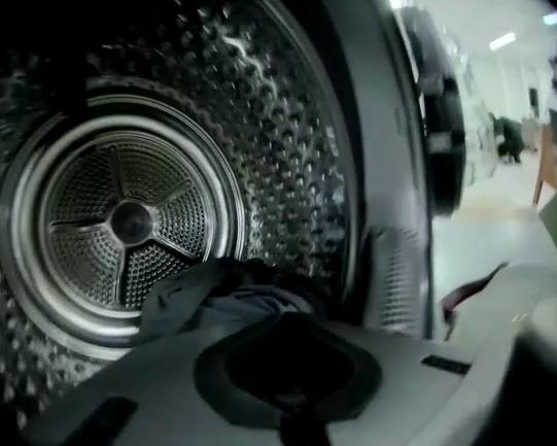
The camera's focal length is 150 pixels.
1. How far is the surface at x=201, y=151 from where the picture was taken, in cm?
~37.4 centimeters
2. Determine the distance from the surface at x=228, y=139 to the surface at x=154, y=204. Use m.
~0.241 meters
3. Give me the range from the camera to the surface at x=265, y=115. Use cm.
~29.2 centimeters
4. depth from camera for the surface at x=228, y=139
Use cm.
~37.6 centimeters
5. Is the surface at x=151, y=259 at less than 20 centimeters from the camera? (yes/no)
no
